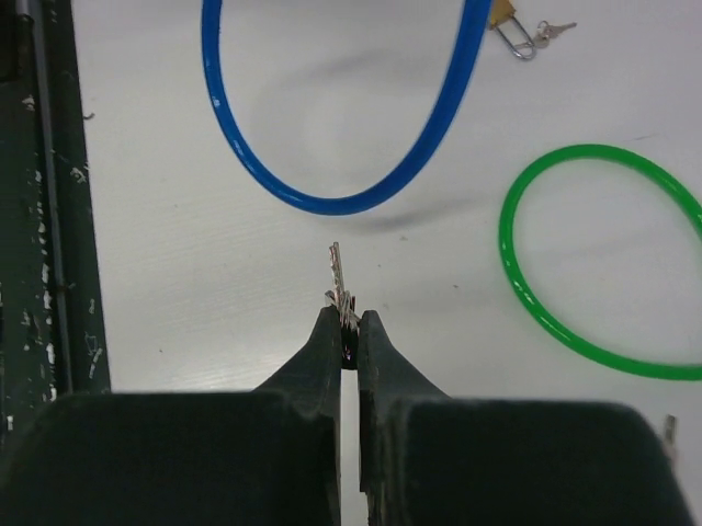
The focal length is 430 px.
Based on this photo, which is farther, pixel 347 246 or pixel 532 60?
pixel 532 60

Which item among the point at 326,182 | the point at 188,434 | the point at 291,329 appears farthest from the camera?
the point at 326,182

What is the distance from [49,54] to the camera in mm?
418

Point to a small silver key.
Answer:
(341,284)

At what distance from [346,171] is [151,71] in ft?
0.702

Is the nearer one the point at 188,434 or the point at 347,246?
the point at 188,434

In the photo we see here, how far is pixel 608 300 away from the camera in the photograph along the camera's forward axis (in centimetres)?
36.6

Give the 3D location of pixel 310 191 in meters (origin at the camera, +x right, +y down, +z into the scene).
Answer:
(-0.039, -0.069, 0.384)

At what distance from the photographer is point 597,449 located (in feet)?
0.104

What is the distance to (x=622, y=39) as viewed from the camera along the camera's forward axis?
413mm

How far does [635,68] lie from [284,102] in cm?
33.8

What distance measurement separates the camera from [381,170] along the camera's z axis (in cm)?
38.8

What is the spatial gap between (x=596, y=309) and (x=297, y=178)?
284 mm

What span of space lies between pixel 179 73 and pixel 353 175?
19.7 cm

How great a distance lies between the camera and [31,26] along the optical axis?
0.417m

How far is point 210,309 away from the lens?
36.5 centimetres

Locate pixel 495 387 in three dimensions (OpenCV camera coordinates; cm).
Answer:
(11.5, 9.8, 35.2)

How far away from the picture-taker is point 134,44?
41.5 centimetres
